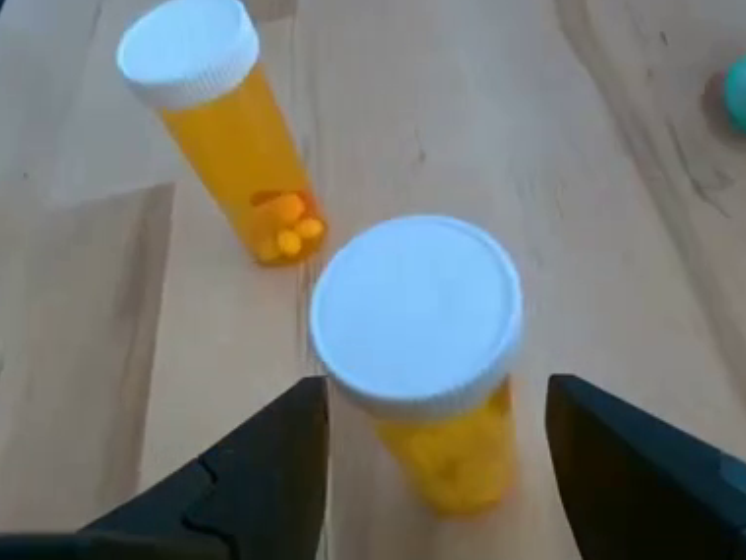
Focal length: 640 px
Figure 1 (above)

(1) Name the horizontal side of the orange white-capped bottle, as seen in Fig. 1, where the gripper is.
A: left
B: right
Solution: B
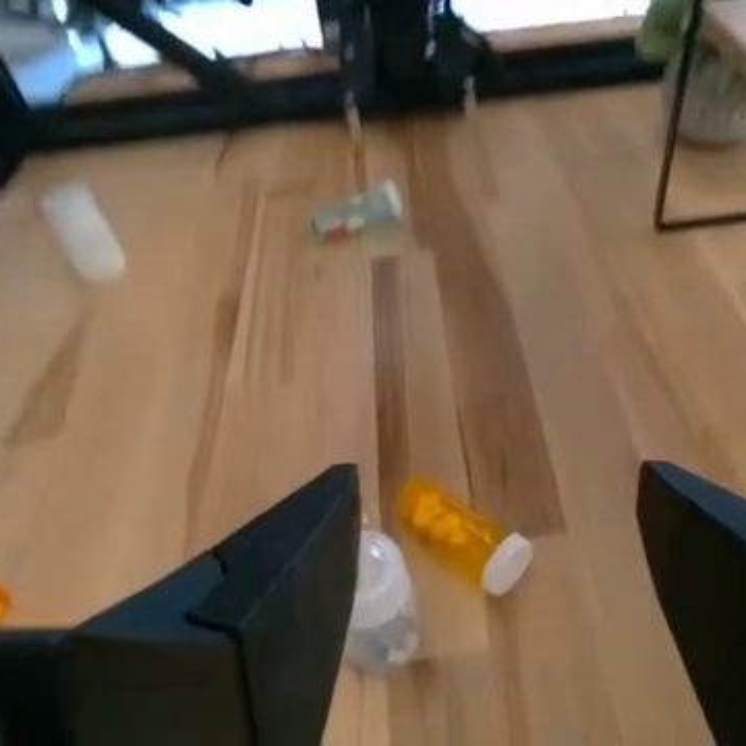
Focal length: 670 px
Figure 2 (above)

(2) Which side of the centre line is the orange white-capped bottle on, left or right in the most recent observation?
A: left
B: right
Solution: B
